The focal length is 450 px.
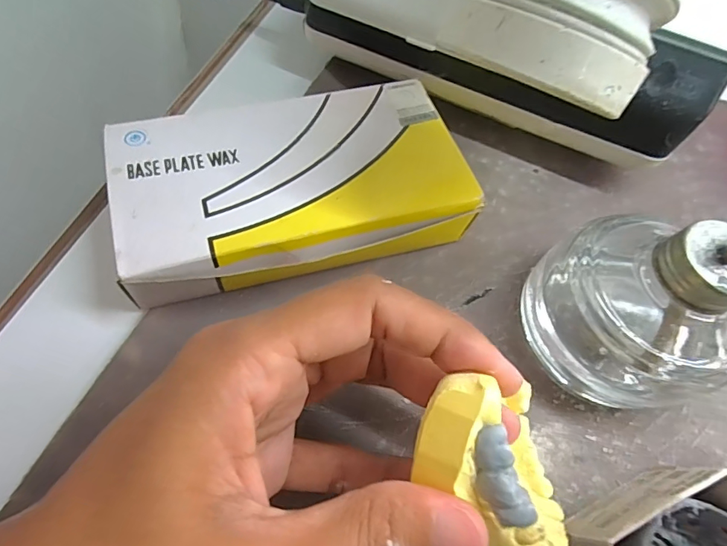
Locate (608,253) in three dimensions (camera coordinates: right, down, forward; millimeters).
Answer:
(92, -7, 183)

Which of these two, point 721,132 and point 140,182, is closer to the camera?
point 140,182

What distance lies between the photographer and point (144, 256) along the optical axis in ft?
0.534

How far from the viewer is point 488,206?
0.789 feet

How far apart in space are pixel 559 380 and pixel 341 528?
13.4 centimetres

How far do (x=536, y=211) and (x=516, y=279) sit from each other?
43mm

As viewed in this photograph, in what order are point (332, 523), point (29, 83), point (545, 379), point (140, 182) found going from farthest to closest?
1. point (29, 83)
2. point (545, 379)
3. point (140, 182)
4. point (332, 523)

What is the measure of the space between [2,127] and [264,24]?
0.241 m

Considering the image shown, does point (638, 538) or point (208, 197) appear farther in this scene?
point (208, 197)

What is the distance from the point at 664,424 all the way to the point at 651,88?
5.69 inches

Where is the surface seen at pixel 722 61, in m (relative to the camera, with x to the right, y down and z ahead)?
(0.151, -0.089, 0.208)

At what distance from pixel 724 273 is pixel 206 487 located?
0.546 feet

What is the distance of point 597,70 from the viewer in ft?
0.421

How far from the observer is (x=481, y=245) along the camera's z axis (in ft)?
0.753

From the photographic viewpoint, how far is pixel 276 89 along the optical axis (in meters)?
0.251

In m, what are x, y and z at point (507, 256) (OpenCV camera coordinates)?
(0.069, -0.008, 0.229)

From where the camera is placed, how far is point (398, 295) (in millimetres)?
119

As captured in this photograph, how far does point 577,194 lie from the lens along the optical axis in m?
0.253

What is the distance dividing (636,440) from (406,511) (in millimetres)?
136

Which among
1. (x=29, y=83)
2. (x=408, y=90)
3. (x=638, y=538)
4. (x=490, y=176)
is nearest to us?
(x=638, y=538)

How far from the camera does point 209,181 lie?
7.21 inches

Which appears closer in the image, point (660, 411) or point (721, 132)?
point (660, 411)

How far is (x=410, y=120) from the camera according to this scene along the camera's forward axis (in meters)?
0.214
